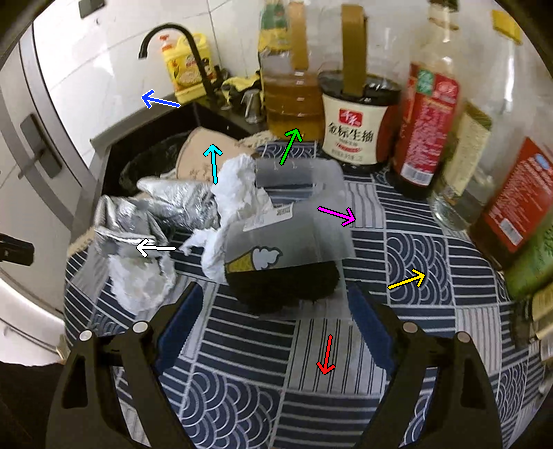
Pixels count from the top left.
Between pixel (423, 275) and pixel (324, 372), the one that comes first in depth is pixel (324, 372).
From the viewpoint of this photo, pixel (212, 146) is 22.1 cm away.
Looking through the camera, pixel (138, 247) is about 15.0 cm away.
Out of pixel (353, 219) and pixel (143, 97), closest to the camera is pixel (353, 219).
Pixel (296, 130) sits 28.8 cm from the camera.
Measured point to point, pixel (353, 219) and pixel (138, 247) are 20.1 cm apart.
